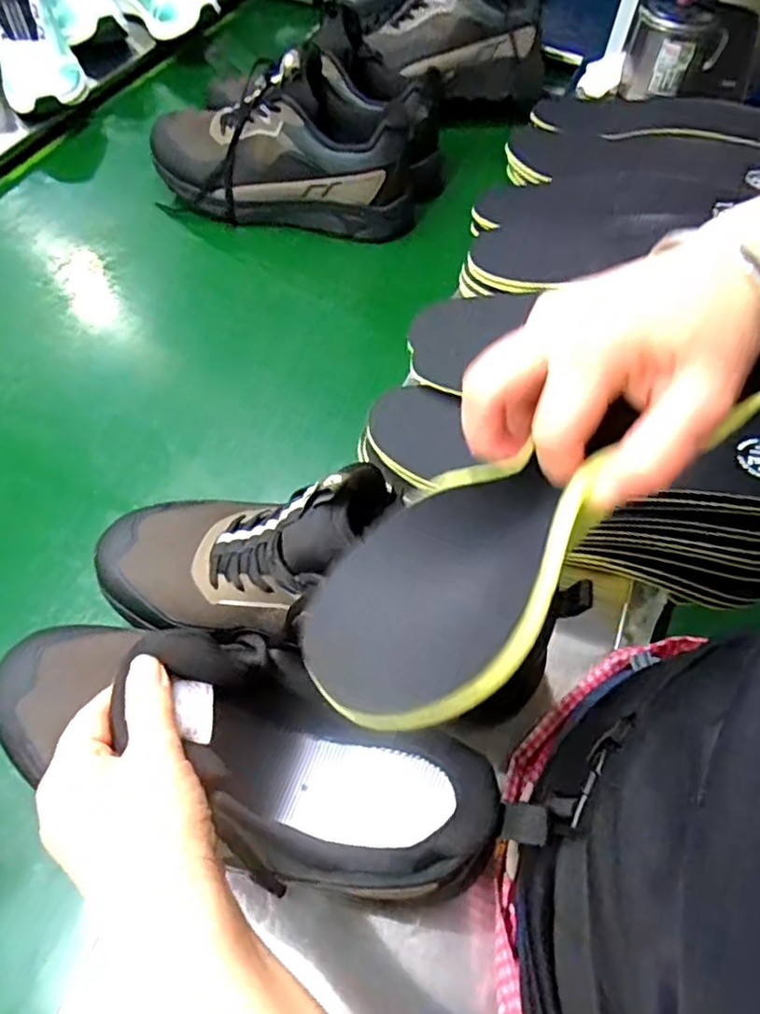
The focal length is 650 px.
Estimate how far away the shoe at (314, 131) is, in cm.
72.6
